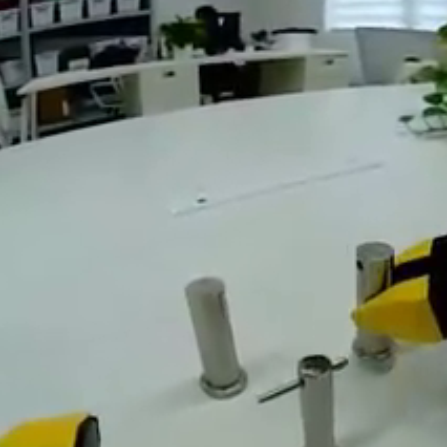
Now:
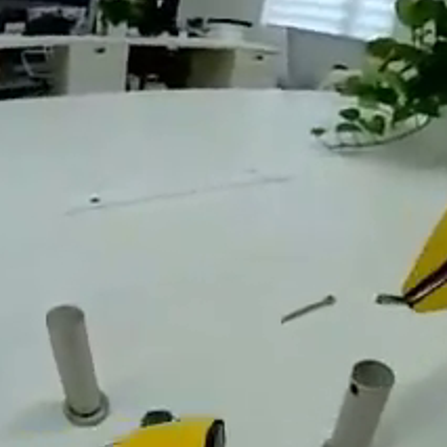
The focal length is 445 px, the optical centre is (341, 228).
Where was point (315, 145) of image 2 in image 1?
[404, 132]
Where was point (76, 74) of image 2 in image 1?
[148, 99]
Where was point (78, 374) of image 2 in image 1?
[218, 346]
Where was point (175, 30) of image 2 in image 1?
[240, 45]
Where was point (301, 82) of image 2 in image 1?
[375, 79]
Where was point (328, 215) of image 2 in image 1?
[429, 193]
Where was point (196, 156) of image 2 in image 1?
[291, 153]
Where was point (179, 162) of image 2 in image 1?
[276, 160]
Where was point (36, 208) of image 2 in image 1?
[143, 214]
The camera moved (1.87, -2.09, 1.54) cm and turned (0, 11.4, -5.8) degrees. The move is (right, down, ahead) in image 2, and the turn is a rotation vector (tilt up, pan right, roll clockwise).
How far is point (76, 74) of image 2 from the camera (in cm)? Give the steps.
In image 1: (148, 99)
Lens distortion: too large to triangulate
Depth ≈ 228.4 cm
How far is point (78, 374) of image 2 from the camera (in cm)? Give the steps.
In image 1: (218, 346)
Lens distortion: too large to triangulate
Depth ≈ 18.0 cm
